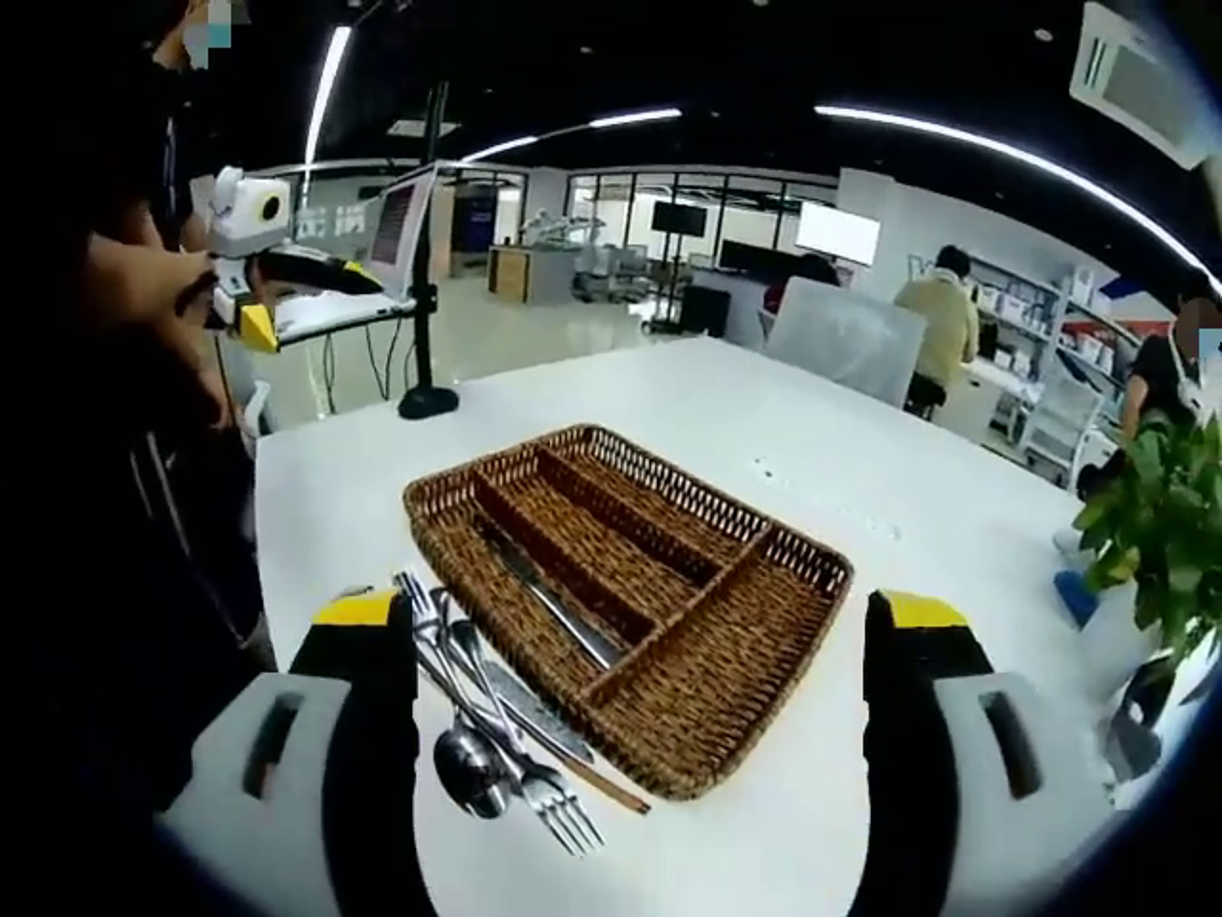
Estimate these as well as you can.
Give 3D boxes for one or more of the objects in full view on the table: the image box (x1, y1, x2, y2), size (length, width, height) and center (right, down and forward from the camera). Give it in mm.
brown wicker basket: [405, 426, 852, 799]; [359, 265, 47]; [7, 88, 340] mm

